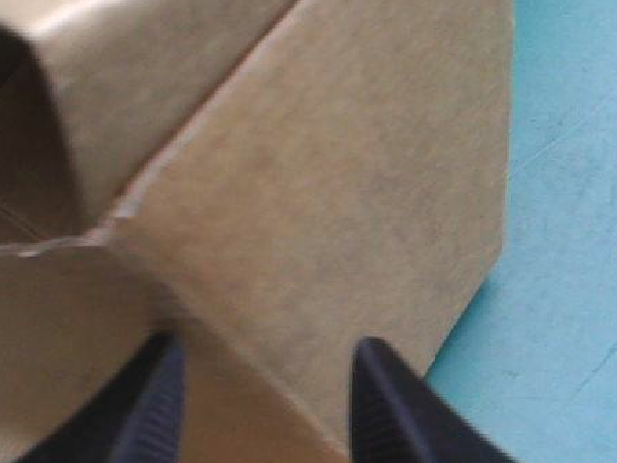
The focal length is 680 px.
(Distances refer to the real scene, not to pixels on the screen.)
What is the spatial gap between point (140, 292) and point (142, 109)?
3.3cm

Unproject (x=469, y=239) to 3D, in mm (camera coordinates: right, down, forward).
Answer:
(54, 3, 235)

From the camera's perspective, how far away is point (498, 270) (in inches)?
11.13

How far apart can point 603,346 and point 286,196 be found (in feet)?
0.609

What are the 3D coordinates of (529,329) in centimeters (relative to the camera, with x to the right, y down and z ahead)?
(8.3, 3.7, 26.9)

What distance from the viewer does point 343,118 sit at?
12.8 cm

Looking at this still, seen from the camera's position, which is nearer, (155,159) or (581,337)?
(155,159)

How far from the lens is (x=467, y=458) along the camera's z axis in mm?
84

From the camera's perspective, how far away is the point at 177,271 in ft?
0.343

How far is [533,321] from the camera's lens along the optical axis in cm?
27.1

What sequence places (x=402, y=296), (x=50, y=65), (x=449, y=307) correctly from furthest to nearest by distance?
(x=449, y=307) > (x=402, y=296) > (x=50, y=65)

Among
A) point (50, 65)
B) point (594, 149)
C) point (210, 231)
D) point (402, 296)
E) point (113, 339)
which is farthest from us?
point (594, 149)

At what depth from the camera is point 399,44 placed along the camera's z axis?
0.135m

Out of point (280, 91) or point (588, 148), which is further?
point (588, 148)

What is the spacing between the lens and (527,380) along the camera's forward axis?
0.260 m

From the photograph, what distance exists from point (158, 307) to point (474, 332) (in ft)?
0.599

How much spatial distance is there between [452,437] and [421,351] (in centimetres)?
15.1

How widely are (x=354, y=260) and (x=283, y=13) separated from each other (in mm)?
68

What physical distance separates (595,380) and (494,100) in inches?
4.70

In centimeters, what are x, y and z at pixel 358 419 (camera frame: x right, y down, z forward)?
(0.8, 3.1, 11.6)

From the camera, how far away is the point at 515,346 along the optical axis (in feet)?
0.875

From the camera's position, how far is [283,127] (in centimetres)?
11.3

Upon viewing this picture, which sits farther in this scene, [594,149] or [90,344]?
[594,149]
